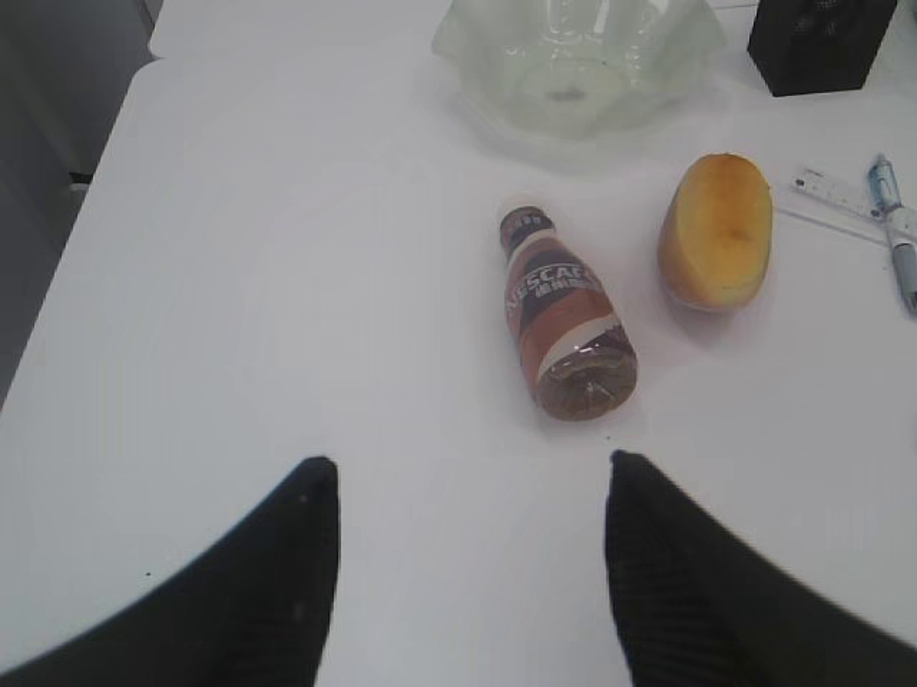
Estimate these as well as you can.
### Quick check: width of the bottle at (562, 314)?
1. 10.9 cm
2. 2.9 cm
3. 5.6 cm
3.

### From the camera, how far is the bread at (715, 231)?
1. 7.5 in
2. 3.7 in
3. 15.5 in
3.

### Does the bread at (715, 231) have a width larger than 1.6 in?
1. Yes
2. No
1.

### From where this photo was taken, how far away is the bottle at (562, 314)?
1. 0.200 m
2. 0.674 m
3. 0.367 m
3.

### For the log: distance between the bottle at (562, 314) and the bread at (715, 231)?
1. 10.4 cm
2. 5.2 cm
1.

